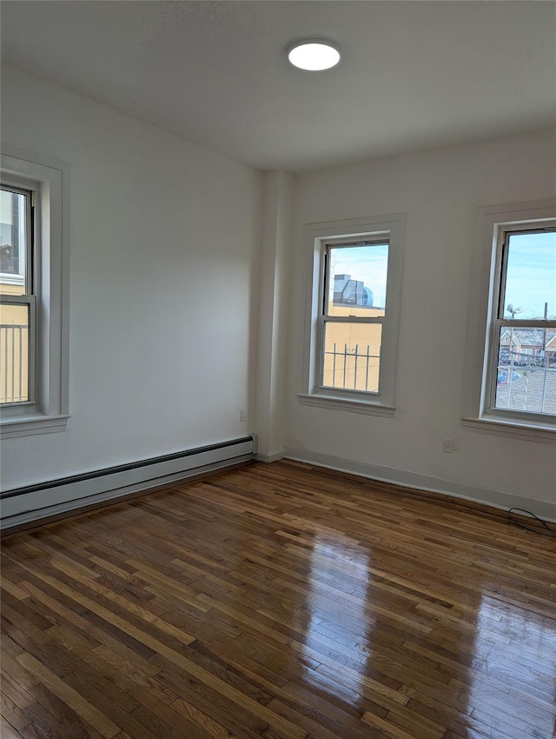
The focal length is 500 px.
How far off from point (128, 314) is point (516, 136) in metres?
3.12

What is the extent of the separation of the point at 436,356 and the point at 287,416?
5.37 feet

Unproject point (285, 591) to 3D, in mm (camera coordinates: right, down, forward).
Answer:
(37, 1121, 2518)

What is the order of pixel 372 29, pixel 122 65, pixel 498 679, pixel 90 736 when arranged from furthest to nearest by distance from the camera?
1. pixel 122 65
2. pixel 372 29
3. pixel 498 679
4. pixel 90 736

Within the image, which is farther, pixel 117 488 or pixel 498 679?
pixel 117 488

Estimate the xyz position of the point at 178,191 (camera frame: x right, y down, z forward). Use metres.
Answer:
(-0.79, -1.42, 3.97)

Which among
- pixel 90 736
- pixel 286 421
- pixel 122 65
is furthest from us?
pixel 286 421

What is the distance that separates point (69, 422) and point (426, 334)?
2.82m

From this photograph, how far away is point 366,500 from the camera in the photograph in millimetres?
3900

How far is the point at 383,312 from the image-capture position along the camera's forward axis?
14.5ft

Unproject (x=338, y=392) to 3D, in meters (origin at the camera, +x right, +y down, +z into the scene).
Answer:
(0.58, 0.22, 4.75)

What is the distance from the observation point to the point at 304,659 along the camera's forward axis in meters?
2.01

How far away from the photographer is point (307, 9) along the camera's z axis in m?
2.27

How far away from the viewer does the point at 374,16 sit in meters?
2.30

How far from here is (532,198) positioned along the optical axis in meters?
3.59

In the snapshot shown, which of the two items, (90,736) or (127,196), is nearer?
(90,736)

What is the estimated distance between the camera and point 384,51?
2588 mm

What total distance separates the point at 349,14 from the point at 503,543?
3096mm

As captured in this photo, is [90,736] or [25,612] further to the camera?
[25,612]

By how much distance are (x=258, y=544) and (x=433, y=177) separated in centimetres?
311

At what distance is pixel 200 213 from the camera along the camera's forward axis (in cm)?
419

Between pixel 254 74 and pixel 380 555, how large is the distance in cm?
290

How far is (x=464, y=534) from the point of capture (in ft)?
10.9
